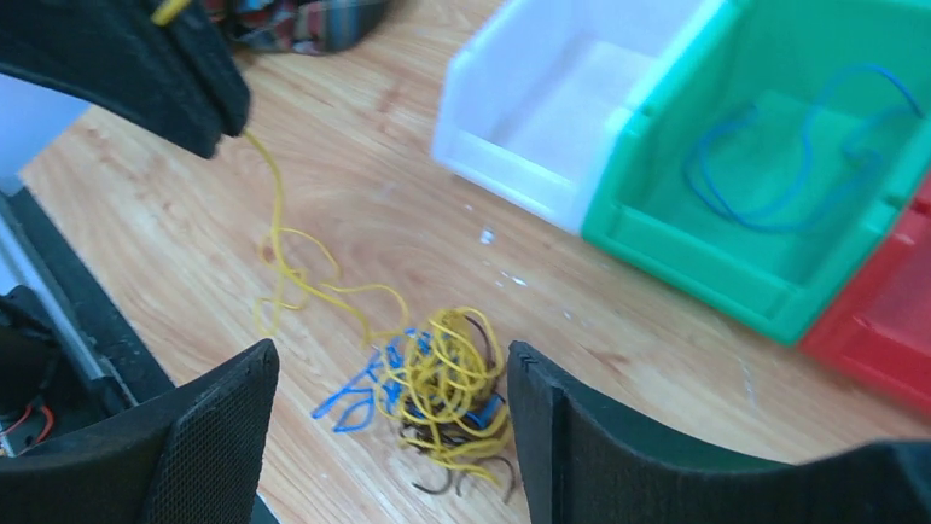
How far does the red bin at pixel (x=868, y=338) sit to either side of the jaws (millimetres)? Close to 210mm to the right.
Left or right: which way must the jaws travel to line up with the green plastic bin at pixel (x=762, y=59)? Hmm, right.
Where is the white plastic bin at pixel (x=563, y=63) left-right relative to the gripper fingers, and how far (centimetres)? Just about 12.2cm to the right.
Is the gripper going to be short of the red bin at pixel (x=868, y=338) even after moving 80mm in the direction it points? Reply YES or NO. NO
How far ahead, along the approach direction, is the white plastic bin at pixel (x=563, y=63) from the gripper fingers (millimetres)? Around 315mm to go.
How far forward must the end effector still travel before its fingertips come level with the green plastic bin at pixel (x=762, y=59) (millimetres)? The green plastic bin at pixel (x=762, y=59) is 242mm ahead.
